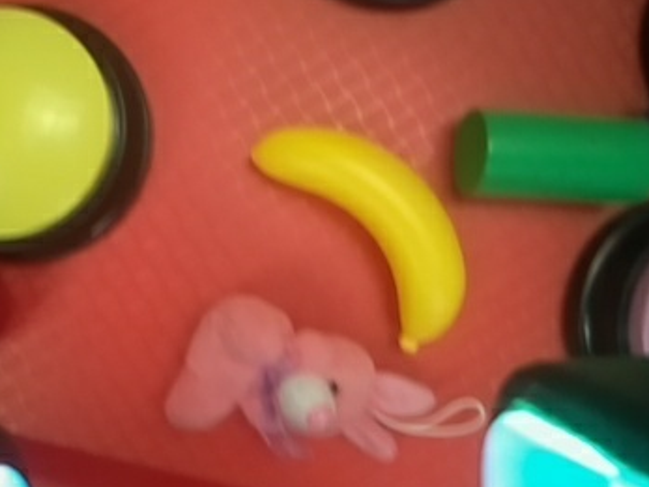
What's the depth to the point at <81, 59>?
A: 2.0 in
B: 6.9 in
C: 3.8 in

B

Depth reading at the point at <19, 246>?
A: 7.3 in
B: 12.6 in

A

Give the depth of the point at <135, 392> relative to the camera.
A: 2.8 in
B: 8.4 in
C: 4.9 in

B

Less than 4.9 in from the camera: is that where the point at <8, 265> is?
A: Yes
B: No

B

